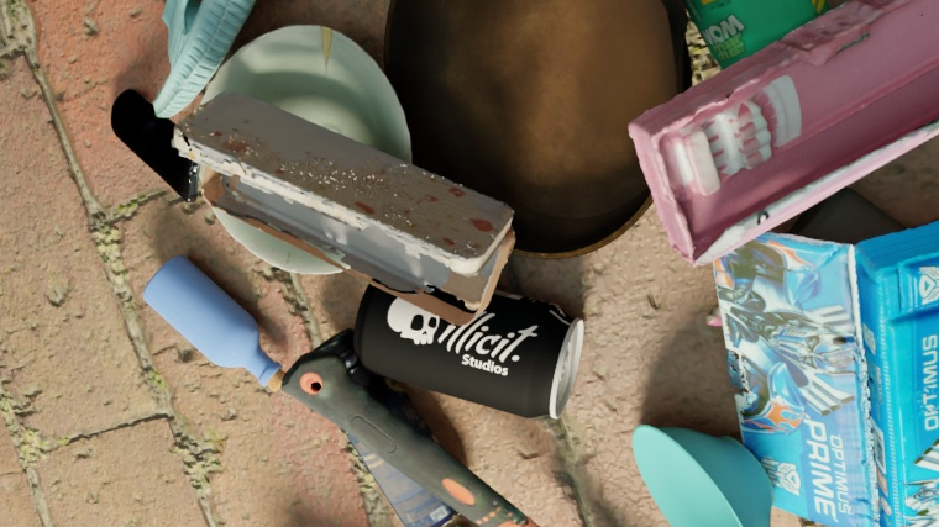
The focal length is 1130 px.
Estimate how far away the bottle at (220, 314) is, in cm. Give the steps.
Edges: (154, 274), (277, 387)
True size: about 13.2 cm
Size in the image = sqrt((277 - 154)^2 + (387 - 274)^2) = 167 px
Distance from the camera = focal length * true size / size in the image = 1130 * 13.2 / 167 = 89.3 cm
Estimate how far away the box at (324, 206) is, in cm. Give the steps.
Edges: (174, 133), (501, 274)
True size: about 23.2 cm
Size in the image = sqrt((501 - 174)^2 + (274 - 133)^2) = 356 px
Distance from the camera = focal length * true size / size in the image = 1130 * 23.2 / 356 = 73.6 cm
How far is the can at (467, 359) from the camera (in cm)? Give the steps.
Edges: (355, 318), (577, 372)
True size: about 15.9 cm
Size in the image = sqrt((577 - 355)^2 + (372 - 318)^2) = 228 px
Distance from the camera = focal length * true size / size in the image = 1130 * 15.9 / 228 = 78.8 cm
